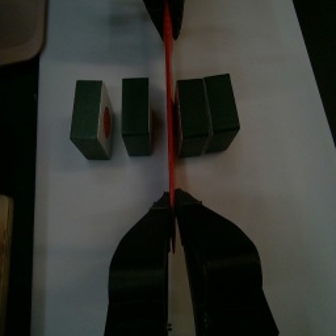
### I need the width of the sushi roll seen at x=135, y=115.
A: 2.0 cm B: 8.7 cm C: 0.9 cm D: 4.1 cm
A

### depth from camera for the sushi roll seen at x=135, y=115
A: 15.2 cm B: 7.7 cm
A

